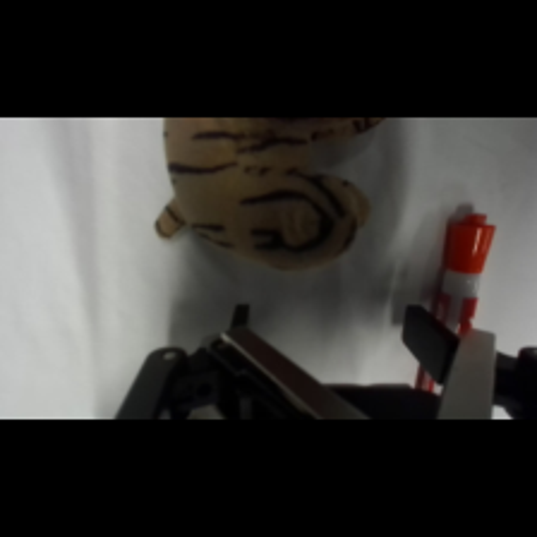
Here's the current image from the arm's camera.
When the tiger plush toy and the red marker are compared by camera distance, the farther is the red marker.
